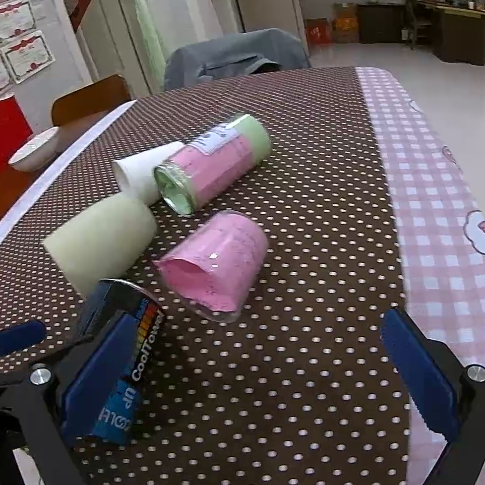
[INFO] the pink cup at x=212, y=269 depth estimate (m): 0.195
[INFO] the white cup at x=134, y=177 depth estimate (m): 0.320
[INFO] the pink cup at x=212, y=269 width, estimated (m): 0.083
